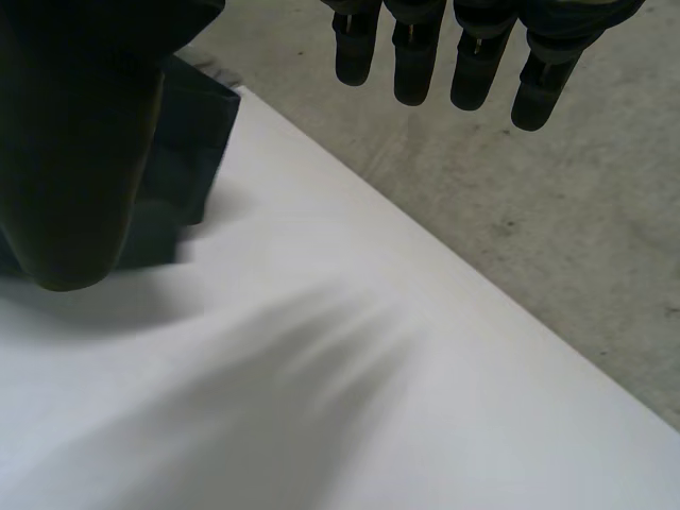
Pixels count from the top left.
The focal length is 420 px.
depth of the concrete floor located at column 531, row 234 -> About 535 millimetres
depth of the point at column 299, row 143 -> About 634 millimetres
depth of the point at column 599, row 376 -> About 494 millimetres
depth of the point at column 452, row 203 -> About 581 millimetres
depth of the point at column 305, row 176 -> About 548 millimetres
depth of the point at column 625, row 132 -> About 467 millimetres
